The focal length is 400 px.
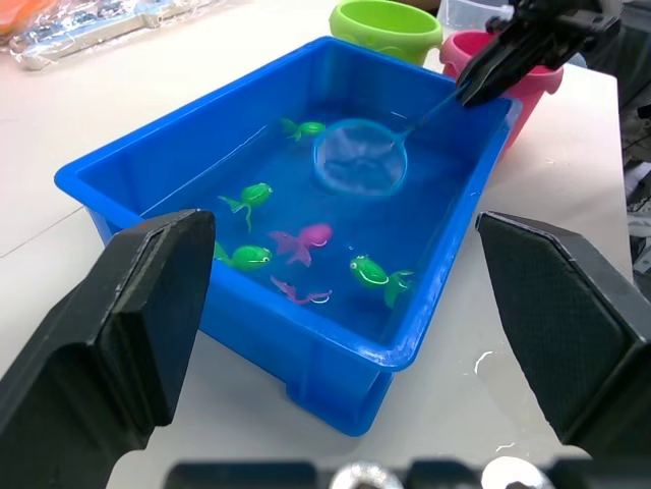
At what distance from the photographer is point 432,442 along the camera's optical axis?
0.652ft

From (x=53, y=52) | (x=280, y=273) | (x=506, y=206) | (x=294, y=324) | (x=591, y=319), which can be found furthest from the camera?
(x=53, y=52)

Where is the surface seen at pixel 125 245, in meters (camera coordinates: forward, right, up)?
(0.069, -0.034, 0.000)

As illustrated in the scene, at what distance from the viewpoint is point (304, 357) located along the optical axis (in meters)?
0.180

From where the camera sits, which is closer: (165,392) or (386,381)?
(165,392)

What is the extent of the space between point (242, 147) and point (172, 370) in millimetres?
269

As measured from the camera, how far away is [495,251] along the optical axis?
0.092 meters

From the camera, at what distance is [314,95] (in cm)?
39.9

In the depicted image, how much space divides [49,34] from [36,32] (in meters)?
0.013

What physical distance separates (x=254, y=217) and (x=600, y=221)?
0.303 m

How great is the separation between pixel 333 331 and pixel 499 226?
0.084 m

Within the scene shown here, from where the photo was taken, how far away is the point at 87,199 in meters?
0.190

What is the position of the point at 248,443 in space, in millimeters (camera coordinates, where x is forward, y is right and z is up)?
(190, -37, -95)

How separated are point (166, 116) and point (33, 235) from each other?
4.68 inches

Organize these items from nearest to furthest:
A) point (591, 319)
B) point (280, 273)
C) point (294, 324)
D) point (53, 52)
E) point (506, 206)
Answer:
point (591, 319) → point (294, 324) → point (280, 273) → point (506, 206) → point (53, 52)

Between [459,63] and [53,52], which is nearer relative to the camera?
[459,63]

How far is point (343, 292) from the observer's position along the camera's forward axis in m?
0.243

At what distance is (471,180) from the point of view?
0.786 feet

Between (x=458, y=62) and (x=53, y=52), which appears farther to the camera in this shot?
(x=53, y=52)

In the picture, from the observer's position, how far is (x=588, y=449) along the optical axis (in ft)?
0.212

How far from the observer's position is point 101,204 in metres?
0.189

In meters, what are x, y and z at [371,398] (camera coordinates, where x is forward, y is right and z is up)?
(0.192, 0.022, -0.074)

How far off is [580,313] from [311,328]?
104 millimetres
